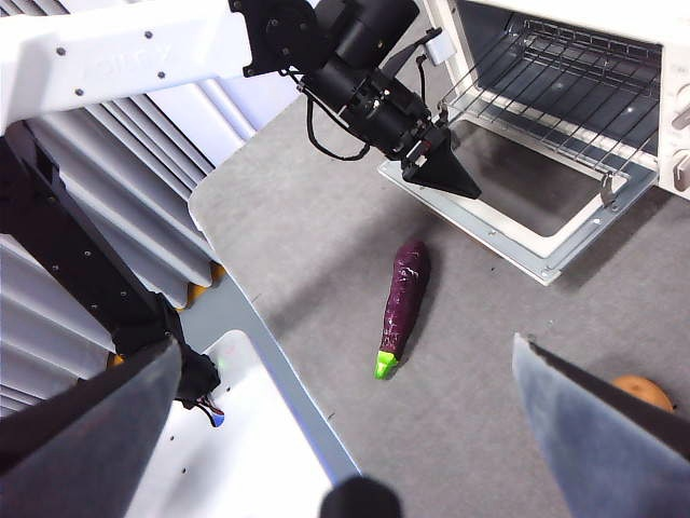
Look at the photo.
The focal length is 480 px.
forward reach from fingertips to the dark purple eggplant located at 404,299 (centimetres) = 38
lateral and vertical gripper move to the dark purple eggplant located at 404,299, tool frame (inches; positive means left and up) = [-2, -7]
